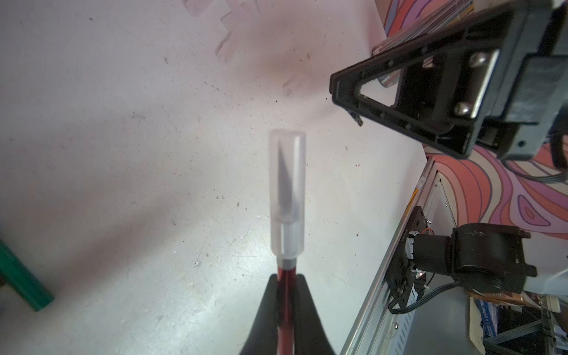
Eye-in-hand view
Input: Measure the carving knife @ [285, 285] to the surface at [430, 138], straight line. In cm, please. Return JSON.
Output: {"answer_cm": 11.4}
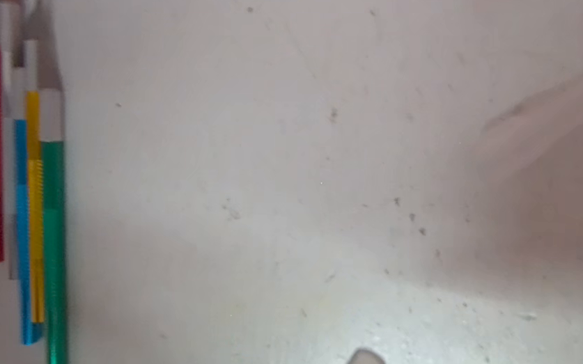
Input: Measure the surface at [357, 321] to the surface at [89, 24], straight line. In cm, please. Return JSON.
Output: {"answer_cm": 15.8}
